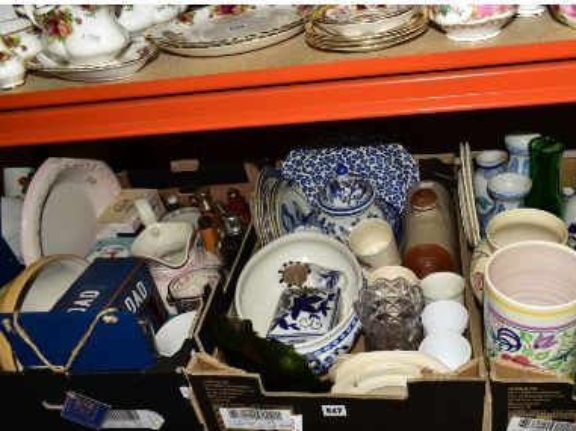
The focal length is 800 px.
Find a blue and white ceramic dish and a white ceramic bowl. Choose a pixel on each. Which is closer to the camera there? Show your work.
Blue and white ceramic dish: pixel (359, 162), depth ≈ 140.5 cm
White ceramic bowl: pixel (269, 291), depth ≈ 125.9 cm
Compare the depths: 125.9 < 140.5
Closer to the camera: white ceramic bowl
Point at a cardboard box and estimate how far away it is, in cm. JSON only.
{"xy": [343, 415], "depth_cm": 105.2}
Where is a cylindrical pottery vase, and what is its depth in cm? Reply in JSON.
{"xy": [537, 306], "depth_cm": 95.1}
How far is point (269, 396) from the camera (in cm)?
104.8
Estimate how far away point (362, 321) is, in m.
1.157
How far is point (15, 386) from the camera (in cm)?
112.8
